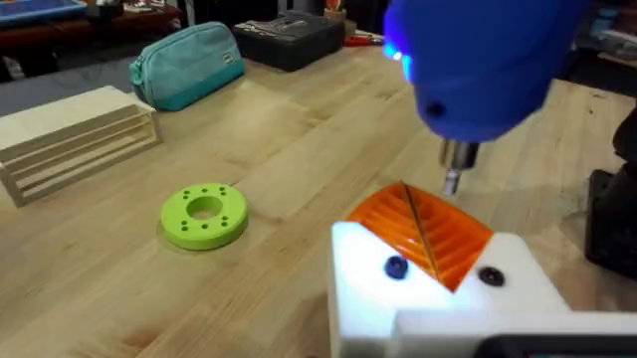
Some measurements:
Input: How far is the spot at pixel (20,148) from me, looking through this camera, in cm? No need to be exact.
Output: Roughly 40 cm from the viewpoint.
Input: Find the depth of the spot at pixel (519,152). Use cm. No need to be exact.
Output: Roughly 55 cm from the viewpoint.
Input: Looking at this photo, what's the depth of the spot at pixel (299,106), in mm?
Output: About 631 mm from the camera.
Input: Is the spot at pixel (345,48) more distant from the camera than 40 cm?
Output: Yep
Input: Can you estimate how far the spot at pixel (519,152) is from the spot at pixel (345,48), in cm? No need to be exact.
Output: Approximately 51 cm.
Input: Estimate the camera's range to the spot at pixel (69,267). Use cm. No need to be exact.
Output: Looks like 34 cm.
